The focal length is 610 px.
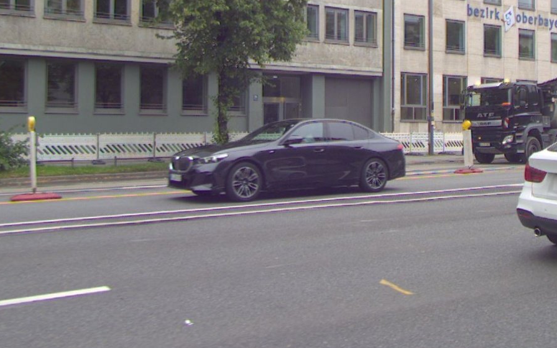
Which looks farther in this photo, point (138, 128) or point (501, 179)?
point (138, 128)

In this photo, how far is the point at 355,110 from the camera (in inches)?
1248

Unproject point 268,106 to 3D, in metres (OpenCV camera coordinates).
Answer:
(-0.56, -3.64, 34.35)

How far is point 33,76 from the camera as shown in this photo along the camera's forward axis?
947 inches

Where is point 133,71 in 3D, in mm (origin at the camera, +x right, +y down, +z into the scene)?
(-6121, -4164, 25884)

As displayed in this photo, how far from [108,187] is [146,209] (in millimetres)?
4403

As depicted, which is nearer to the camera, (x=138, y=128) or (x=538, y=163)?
(x=538, y=163)

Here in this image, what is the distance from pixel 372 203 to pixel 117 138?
16.0 metres

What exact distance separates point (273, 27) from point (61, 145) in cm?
885

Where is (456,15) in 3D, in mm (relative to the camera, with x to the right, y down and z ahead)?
(10218, -8670, 33901)

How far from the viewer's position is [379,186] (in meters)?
12.9

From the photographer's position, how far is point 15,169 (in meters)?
17.9

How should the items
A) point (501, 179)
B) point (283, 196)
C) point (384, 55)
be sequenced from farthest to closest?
point (384, 55)
point (283, 196)
point (501, 179)

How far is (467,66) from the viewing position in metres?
34.5

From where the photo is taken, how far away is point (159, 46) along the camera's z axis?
25977 mm

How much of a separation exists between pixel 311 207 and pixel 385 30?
24.0m

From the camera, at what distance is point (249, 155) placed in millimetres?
11252

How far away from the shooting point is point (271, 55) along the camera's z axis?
2370 centimetres

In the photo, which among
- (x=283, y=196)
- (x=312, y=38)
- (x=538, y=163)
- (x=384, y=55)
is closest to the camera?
(x=538, y=163)

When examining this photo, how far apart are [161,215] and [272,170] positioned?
2939mm

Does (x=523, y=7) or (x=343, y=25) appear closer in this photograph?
(x=343, y=25)

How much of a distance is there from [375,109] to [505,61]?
9917 mm

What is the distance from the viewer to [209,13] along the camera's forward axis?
18929 mm
